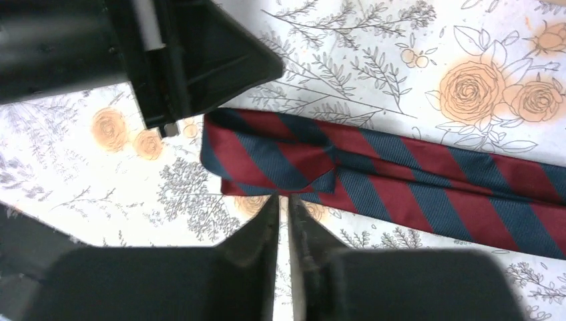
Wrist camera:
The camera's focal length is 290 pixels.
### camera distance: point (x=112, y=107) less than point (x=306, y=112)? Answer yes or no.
No

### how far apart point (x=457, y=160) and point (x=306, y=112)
Estimated: 4.3 inches.

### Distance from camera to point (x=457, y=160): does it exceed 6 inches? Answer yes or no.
Yes

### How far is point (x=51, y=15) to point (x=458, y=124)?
Around 9.1 inches, point to point.

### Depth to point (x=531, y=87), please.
That's 7.4 inches.

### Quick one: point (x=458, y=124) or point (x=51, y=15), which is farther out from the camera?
It's point (x=458, y=124).

